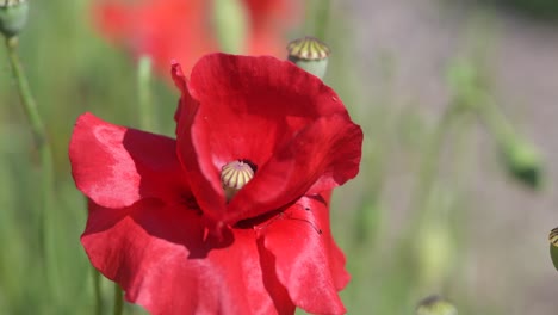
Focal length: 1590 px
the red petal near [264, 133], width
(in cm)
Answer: 4.9 cm
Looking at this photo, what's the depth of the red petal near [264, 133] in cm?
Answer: 43.5 cm
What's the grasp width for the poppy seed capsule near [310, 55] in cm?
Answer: 1.3 cm
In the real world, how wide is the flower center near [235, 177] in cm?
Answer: 0.8 cm
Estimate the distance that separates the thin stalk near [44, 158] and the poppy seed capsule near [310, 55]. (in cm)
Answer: 9.3 cm
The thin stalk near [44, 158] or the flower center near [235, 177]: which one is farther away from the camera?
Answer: the thin stalk
